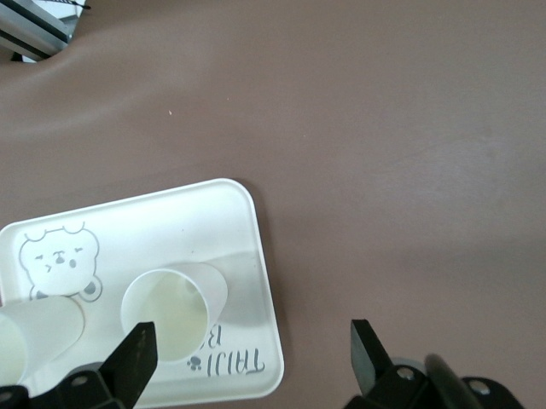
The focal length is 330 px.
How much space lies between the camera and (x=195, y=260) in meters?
0.346

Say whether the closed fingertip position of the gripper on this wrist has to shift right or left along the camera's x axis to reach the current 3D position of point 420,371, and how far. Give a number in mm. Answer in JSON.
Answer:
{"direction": "right", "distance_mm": 57}

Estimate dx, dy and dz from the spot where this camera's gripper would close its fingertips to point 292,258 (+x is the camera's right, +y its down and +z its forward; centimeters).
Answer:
(2.8, -0.7, 16.8)

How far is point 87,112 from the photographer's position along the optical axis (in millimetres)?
368

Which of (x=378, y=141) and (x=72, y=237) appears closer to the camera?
(x=378, y=141)

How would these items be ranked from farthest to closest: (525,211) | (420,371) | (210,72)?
1. (210,72)
2. (525,211)
3. (420,371)

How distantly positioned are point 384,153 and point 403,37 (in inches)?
4.48

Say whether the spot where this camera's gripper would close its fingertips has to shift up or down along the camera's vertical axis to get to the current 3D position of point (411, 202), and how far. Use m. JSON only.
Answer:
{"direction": "up", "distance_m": 0.063}

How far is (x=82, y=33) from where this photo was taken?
1.208 feet

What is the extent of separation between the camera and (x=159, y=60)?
0.354 metres

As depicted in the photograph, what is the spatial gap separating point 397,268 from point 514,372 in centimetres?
13.7

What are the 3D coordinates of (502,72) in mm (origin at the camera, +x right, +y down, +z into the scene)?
(209, -123, 301)

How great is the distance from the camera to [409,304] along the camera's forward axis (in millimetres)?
314

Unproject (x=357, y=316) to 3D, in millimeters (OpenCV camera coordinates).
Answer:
(80, 108, 322)

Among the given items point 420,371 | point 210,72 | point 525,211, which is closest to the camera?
point 420,371

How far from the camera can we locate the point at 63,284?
37.3 cm

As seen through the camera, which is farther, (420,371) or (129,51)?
(129,51)

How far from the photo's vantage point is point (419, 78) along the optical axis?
31.2 centimetres

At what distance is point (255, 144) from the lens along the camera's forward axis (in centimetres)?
33.8

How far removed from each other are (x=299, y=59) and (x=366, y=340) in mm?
285

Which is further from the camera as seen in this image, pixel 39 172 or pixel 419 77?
pixel 39 172

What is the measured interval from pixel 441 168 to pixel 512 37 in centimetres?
13.4

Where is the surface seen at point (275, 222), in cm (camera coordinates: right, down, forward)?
(0.1, 1.7, 33.5)

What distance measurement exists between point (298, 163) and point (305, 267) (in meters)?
0.104

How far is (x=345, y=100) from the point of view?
0.323m

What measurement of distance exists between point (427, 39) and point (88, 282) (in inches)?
17.10

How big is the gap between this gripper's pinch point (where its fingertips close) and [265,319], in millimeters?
178
